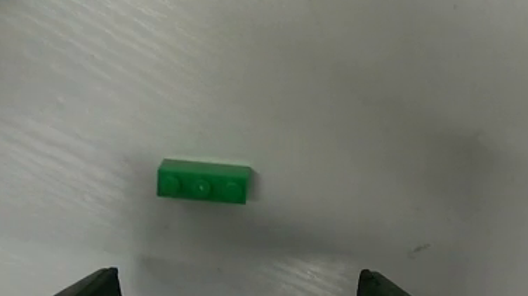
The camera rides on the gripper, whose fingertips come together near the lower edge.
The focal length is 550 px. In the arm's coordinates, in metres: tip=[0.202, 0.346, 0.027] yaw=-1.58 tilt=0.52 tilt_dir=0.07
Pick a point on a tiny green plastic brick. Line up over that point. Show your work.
Tiny green plastic brick: pixel (219, 183)
Going straight down, the gripper lands at: (240, 263)
Offset right in the image ~ -0.004 m
Offset up in the image ~ 0.027 m
Image right, in the arm's axes = (cos(yaw), sin(yaw)) = (cos(-1.58), sin(-1.58)) = (-0.009, -1.000)
Image up, in the arm's axes = (-sin(yaw), cos(yaw)) = (1.000, -0.009)
Move = offset right * image right + offset up * image up = -0.004 * (-0.009, -1.000) + 0.027 * (1.000, -0.009) = (0.027, 0.004) m
New position = tip + move = (0.202, 0.346) + (0.027, 0.004) = (0.229, 0.350) m
Length of the move = sqrt(0.027**2 + 0.004**2) = 0.027 m
Lined up to begin with (within 0.02 m)? 0.027 >= 0.02, so no
